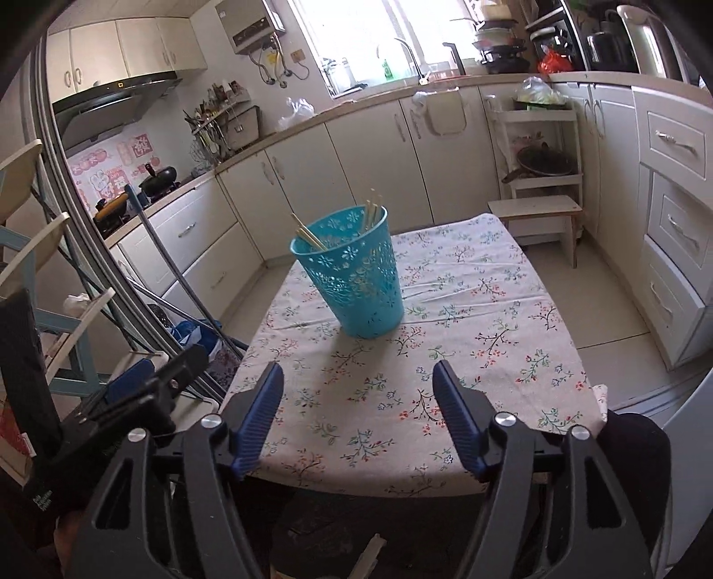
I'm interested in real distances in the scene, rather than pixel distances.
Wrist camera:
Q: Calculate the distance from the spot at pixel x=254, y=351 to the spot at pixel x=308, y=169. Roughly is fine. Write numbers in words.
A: One thousand one hundred fifty-one millimetres
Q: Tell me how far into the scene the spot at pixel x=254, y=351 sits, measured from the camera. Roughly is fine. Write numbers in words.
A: Four hundred sixty-four millimetres
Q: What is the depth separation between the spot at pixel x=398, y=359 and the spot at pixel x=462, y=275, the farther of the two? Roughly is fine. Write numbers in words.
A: Eighty-four millimetres
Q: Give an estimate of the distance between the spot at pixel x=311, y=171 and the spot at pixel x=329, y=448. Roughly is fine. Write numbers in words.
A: One thousand three hundred fifty-four millimetres
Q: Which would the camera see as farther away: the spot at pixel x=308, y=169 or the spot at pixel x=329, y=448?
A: The spot at pixel x=308, y=169
